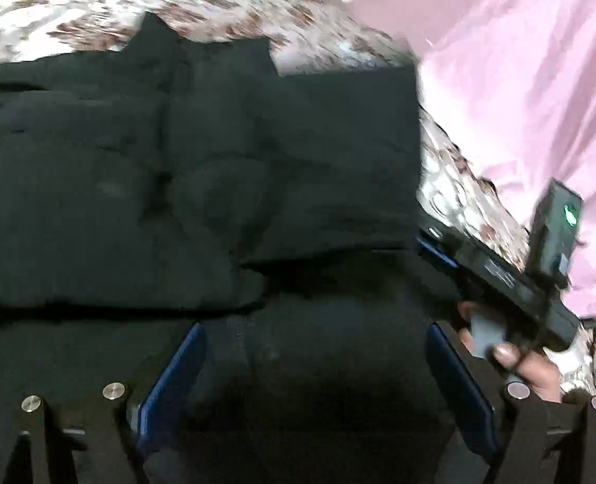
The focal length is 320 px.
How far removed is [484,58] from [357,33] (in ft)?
1.402

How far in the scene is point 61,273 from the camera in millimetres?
151

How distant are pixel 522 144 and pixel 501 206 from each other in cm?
23.0

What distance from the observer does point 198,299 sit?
185 mm

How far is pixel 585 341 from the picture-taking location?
1.041ft

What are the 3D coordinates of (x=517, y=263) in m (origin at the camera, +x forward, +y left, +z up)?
(0.397, -0.324, -0.033)

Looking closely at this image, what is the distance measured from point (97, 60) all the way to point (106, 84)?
0.170ft

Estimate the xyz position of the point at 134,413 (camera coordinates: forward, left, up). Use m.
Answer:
(0.066, 0.042, -0.043)

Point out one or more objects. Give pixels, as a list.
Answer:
- black padded jacket (164,188)

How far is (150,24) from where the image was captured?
12.03 inches

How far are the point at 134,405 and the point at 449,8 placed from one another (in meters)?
1.270

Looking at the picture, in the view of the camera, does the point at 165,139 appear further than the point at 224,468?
Yes

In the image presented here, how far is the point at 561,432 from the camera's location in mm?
53

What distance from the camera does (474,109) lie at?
2.197 ft

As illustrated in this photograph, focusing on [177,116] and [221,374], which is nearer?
[221,374]

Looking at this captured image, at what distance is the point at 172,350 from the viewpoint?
9.6 cm

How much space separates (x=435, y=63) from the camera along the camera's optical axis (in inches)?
28.43

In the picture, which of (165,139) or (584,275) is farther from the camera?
(584,275)
